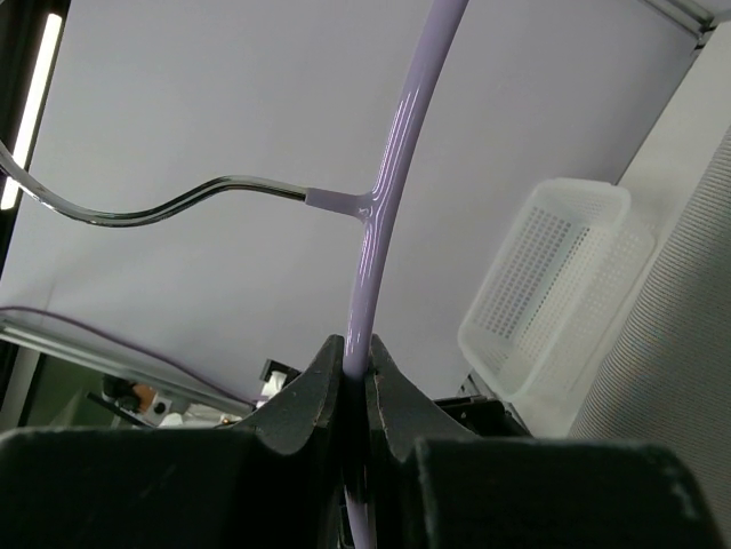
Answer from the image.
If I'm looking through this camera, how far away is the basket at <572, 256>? ~81.5 centimetres
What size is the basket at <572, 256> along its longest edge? ~35.2 centimetres
